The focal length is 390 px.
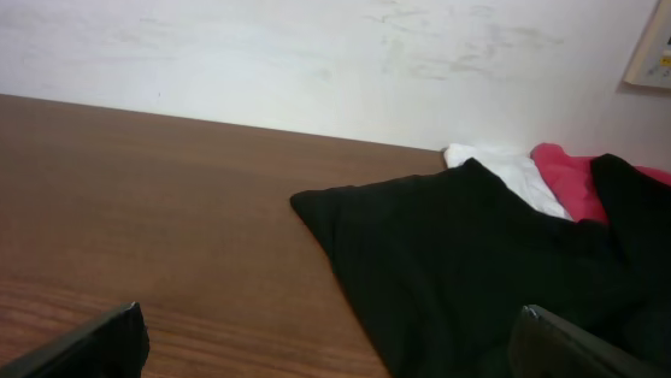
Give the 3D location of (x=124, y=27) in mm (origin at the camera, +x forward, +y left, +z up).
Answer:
(583, 323, 248)

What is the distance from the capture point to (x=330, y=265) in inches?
14.60

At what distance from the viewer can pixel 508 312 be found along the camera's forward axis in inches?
12.96

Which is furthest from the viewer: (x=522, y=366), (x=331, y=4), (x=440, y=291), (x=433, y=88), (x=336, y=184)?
(x=433, y=88)

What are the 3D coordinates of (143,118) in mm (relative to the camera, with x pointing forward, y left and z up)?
(628, 313, 115)

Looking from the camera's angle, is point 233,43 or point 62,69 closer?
point 233,43

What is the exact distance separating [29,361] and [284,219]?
0.362 m

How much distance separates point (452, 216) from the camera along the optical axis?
1.493 ft

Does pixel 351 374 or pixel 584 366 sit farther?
pixel 351 374

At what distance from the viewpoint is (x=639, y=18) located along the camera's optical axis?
517 mm

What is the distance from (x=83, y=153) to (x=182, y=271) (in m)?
0.287

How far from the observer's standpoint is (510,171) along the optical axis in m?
0.560

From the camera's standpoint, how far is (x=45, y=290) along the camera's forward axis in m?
0.310

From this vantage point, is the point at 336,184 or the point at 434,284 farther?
the point at 336,184

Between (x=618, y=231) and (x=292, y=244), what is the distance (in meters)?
0.347

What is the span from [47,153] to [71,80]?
0.197m

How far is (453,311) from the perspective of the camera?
327mm

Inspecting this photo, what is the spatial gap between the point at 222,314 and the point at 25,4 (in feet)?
1.993

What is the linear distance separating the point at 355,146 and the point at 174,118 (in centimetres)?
30.5

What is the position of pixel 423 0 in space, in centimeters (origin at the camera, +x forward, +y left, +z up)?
(53.1, -12.1, 25.9)

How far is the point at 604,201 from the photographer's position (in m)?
0.476

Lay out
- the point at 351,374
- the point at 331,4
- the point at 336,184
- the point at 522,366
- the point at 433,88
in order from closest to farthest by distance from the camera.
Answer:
the point at 522,366 < the point at 351,374 < the point at 336,184 < the point at 331,4 < the point at 433,88

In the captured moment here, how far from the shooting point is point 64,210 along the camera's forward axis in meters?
0.403
